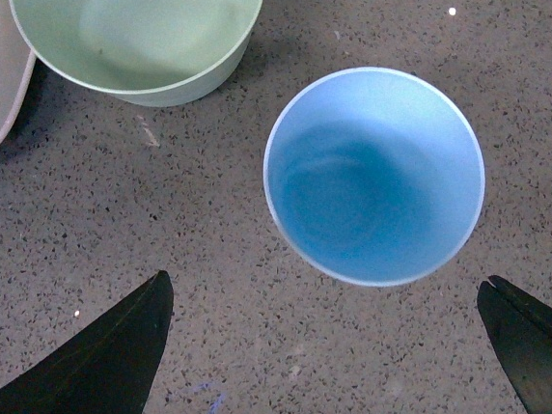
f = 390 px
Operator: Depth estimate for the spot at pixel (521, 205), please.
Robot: 21.6 centimetres or so.
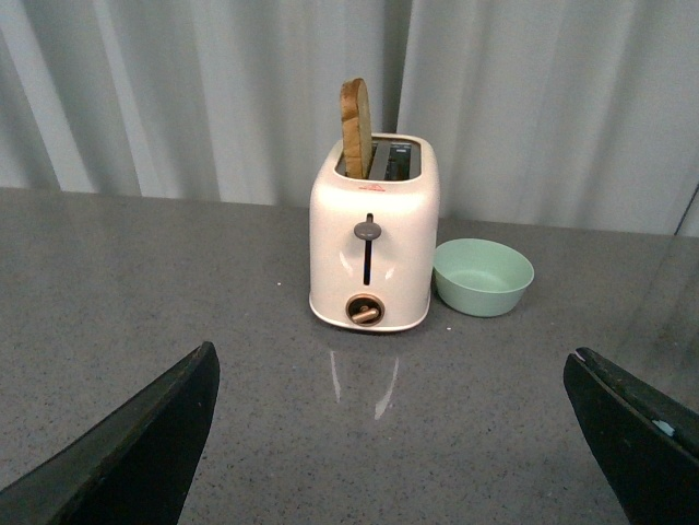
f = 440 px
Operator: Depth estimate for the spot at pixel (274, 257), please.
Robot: 61.9 centimetres or so.
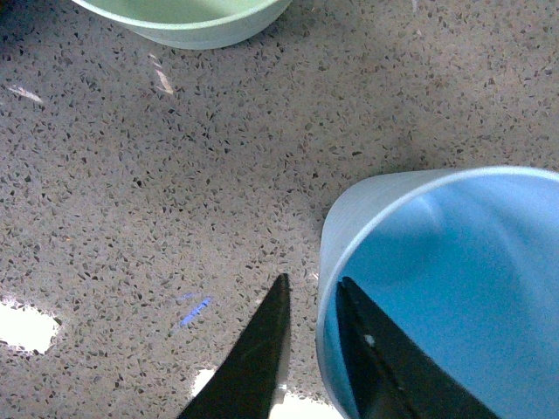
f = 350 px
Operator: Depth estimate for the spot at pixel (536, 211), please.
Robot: 9.5 centimetres or so.
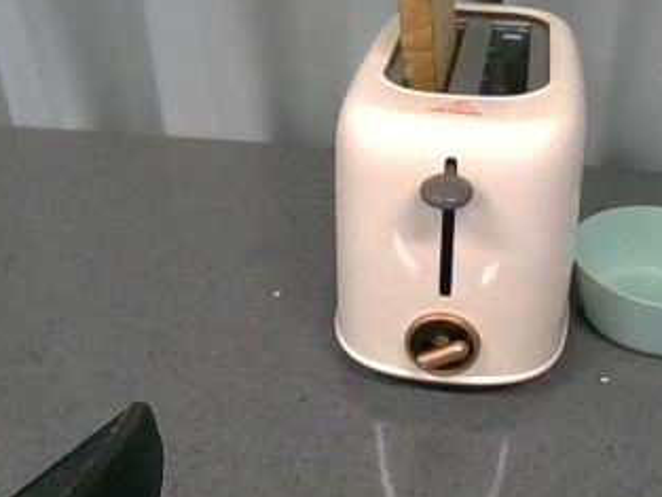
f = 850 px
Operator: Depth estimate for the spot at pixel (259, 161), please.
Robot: 75.8 centimetres or so.
